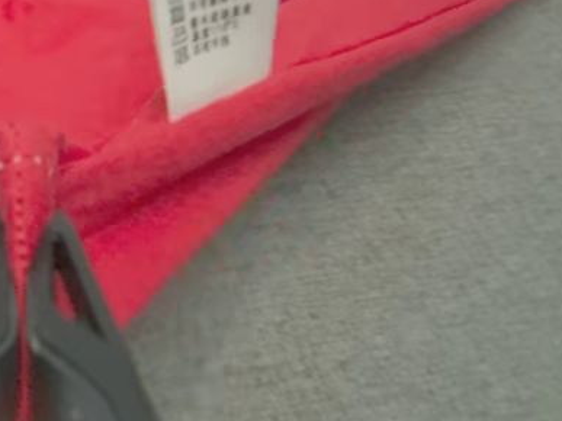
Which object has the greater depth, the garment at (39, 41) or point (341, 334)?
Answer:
The garment at (39, 41).
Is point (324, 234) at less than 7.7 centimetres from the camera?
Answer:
No.
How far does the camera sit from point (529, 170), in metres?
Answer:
Approx. 0.216 metres.
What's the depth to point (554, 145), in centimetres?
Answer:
Approx. 22.5 centimetres.
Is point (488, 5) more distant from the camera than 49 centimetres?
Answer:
No.
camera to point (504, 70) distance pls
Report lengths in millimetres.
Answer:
Approx. 244 millimetres.
